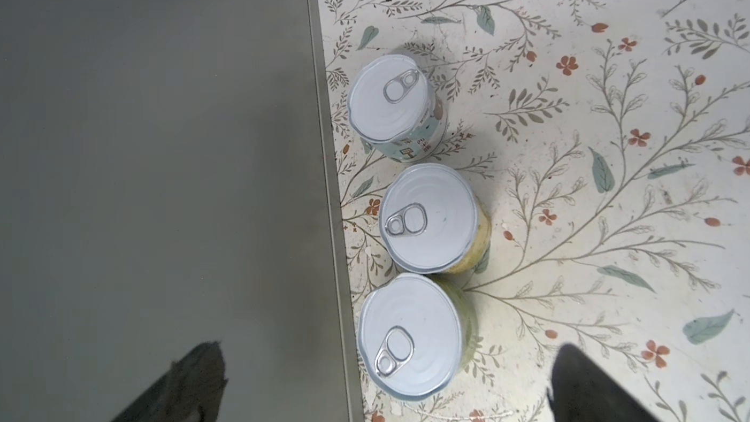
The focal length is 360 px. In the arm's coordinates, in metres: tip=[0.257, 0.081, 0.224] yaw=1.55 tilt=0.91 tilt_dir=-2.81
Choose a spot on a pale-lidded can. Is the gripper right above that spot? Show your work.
Pale-lidded can: pixel (396, 108)
Spot straight below the gripper: (496, 325)
Error right in the picture ≈ -0.055 m
Error up in the picture ≈ 0.157 m
Picture right, in the arm's axes = (cos(yaw), sin(yaw)) = (cos(1.55), sin(1.55)) = (0.021, 1.000)
Picture up, in the arm's axes = (-sin(yaw), cos(yaw)) = (-1.000, 0.021)
Move = error right · picture right + error up · picture up = -0.055 · (0.021, 1.000) + 0.157 · (-1.000, 0.021) = (-0.158, -0.052) m
Goal = tip + move = (0.257, 0.081) + (-0.158, -0.052) = (0.099, 0.029) m
Length of the move = √((-0.158)² + (-0.052)²) = 0.166 m
Lined up (within 0.02 m)? 0.166 ≥ 0.02, so no
